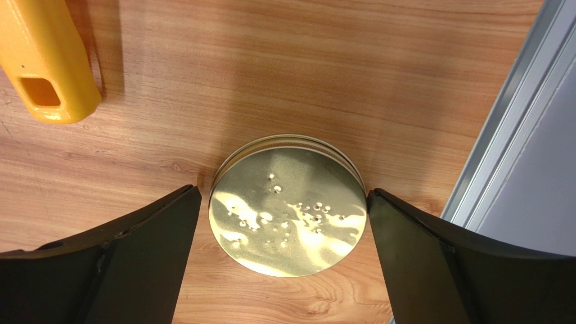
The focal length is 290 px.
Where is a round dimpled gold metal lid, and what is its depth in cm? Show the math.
Location: (286, 212)
Edges: (209, 206), (366, 206)
Size in pixels = 366 - 209 = 157 px
Actual size: about 7.7 cm
Depth = focal length * actual size / size in pixels = 290 * 7.7 / 157 = 14.2 cm
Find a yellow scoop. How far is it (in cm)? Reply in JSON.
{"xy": [45, 63], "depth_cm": 10.3}
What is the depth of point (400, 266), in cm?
10.7
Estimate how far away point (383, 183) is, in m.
0.155
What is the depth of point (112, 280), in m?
0.076
